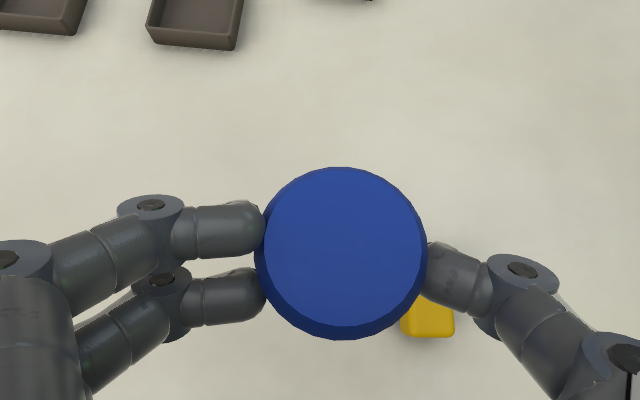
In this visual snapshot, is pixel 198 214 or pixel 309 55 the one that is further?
pixel 309 55

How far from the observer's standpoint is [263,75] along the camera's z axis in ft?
1.035

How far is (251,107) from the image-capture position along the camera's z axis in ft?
1.004

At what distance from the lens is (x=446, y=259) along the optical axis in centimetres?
10.6

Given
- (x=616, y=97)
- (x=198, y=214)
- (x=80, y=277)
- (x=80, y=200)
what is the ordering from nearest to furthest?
(x=80, y=277) → (x=198, y=214) → (x=80, y=200) → (x=616, y=97)

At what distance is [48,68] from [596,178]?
1.519 feet

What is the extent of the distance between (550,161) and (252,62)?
262 millimetres

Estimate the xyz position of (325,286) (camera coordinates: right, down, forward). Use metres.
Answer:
(0.001, 0.023, 0.099)

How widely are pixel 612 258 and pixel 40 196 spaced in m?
0.435

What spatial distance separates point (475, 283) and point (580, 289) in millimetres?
227

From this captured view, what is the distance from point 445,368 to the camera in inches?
9.86

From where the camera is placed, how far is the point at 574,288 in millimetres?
269

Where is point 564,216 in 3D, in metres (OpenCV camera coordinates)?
(0.190, 0.013, 0.285)

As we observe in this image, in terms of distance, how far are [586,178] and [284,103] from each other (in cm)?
25.3

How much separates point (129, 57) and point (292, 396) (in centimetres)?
30.2

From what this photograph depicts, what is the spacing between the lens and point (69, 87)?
0.307 metres

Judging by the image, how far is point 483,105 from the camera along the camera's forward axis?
12.31 inches

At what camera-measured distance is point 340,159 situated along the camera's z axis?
294 millimetres

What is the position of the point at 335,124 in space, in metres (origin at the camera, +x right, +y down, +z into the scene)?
(0.013, -0.062, 0.303)

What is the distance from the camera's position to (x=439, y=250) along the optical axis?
10.9 cm

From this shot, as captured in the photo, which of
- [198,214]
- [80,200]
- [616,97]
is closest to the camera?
[198,214]

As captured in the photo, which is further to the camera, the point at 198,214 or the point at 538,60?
the point at 538,60
